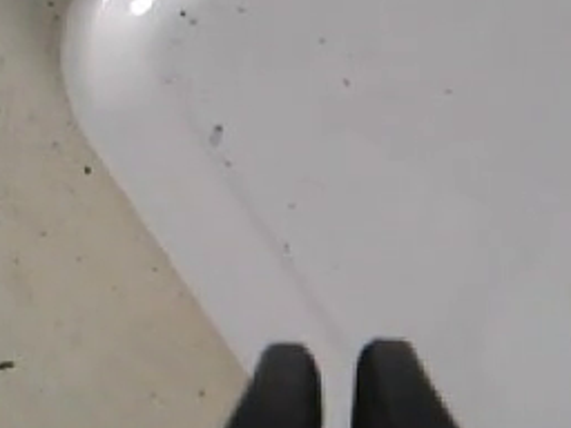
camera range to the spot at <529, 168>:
9 inches.
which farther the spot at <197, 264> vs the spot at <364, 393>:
The spot at <197, 264>.
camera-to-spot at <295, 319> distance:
10 inches.
